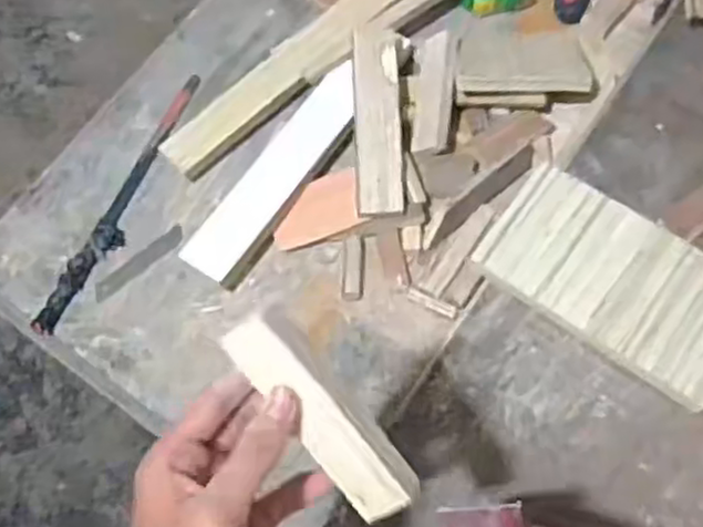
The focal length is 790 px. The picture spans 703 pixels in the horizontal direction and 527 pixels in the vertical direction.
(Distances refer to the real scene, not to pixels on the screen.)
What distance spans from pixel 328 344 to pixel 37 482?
1.041 metres

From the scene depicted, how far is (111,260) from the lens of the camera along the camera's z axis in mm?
740

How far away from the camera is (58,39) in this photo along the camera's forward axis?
185.0cm

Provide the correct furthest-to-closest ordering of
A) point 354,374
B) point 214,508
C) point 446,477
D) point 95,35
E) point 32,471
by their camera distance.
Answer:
point 95,35 > point 32,471 > point 354,374 > point 446,477 > point 214,508

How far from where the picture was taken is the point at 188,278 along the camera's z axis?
2.398 ft

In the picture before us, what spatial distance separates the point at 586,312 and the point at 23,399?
1225 mm

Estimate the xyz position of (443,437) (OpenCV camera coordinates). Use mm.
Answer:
(71, 136, 619)

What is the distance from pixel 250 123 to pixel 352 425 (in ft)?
1.528

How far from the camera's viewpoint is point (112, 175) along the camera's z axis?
2.565ft

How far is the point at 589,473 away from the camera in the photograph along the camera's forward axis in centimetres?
61.2

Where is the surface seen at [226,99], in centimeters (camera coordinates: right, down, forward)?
(-12.5, -16.4, 78.2)

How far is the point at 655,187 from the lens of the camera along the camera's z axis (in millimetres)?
697

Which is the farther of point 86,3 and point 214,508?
point 86,3

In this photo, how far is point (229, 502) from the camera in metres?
0.339

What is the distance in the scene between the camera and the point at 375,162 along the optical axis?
716 mm

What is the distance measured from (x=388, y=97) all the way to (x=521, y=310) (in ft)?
0.761

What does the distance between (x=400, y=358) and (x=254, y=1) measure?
16.66 inches

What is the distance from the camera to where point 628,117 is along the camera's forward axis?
726mm

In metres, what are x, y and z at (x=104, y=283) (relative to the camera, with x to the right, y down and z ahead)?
(-0.233, 0.019, 0.731)

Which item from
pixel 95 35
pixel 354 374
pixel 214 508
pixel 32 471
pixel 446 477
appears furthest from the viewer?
pixel 95 35

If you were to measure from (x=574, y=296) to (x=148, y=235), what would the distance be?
391 millimetres

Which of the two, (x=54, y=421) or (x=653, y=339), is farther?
(x=54, y=421)

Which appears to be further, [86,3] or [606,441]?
[86,3]
